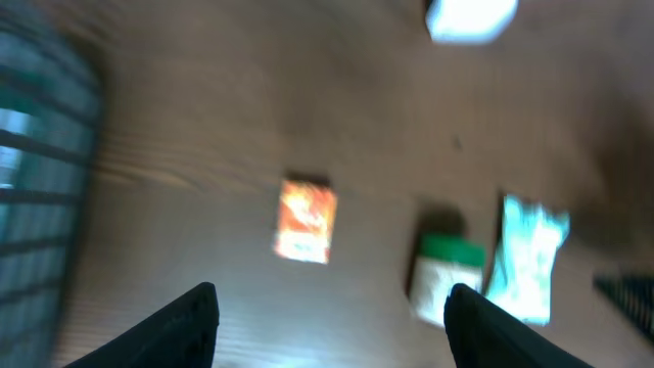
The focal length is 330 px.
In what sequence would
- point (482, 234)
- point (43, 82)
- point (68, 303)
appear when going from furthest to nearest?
point (482, 234) → point (68, 303) → point (43, 82)

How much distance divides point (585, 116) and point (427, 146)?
0.23 metres

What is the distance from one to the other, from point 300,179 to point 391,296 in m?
0.17

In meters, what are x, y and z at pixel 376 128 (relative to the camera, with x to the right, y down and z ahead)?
(0.055, -0.066, 0.391)

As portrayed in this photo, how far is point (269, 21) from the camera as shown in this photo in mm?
384

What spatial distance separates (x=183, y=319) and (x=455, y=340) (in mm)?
70

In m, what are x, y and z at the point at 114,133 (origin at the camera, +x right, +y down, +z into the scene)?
(-0.228, -0.054, 0.349)

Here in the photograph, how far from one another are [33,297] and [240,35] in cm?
31.6

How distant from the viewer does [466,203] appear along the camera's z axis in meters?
0.40

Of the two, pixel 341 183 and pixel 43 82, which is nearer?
pixel 43 82

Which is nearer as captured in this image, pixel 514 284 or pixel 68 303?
pixel 68 303

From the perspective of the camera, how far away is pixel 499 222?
0.40 metres

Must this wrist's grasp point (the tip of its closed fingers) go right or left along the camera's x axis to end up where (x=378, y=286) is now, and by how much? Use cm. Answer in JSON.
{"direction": "right", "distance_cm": 5.6}

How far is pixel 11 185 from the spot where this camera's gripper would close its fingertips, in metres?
0.25

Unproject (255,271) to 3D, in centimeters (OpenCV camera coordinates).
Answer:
(-7.9, 9.4, 35.7)

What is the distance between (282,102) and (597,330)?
475mm

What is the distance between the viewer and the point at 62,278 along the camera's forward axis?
1.020ft

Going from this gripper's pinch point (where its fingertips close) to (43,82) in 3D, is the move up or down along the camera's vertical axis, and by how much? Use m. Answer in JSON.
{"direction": "up", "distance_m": 0.108}

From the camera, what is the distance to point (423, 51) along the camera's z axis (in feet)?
1.34

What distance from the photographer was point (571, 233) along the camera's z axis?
0.41m

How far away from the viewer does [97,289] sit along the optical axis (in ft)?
1.09

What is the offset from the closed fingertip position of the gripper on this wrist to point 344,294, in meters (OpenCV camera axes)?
(0.018, 0.089, 0.273)

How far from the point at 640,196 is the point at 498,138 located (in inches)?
8.46

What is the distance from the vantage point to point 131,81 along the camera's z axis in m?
0.36

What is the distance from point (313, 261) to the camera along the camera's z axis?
1.204ft

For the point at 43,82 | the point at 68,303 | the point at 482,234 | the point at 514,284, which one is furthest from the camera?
the point at 482,234

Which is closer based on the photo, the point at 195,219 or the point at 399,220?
the point at 195,219
